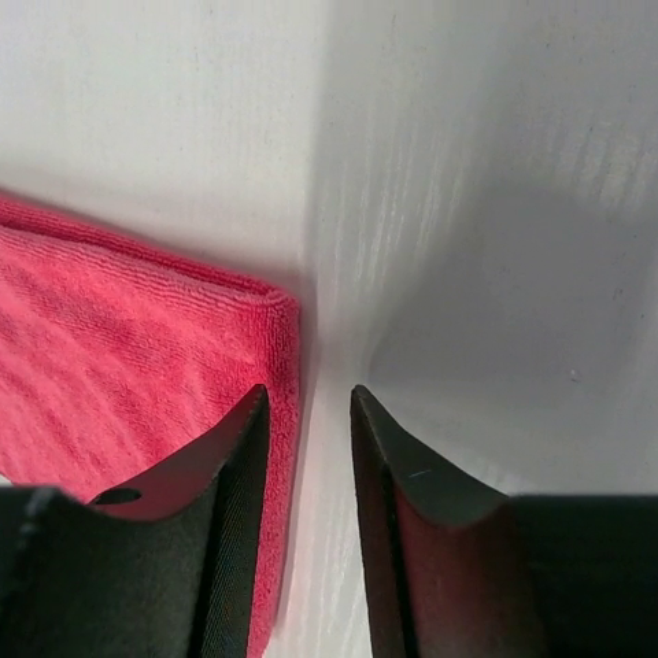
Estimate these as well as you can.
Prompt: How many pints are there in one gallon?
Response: There are eight pints in one gallon.

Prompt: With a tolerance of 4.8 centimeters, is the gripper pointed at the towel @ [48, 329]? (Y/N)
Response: N

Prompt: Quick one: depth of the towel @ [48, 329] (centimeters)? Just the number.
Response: 22.2

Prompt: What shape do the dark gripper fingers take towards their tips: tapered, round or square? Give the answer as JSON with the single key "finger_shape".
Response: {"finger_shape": "tapered"}

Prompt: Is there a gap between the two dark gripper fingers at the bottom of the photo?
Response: Yes, the two fingers are held apart with a gap between them.

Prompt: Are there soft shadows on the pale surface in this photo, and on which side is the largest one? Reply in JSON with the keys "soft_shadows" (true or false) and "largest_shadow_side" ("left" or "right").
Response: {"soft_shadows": true, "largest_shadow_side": "right"}

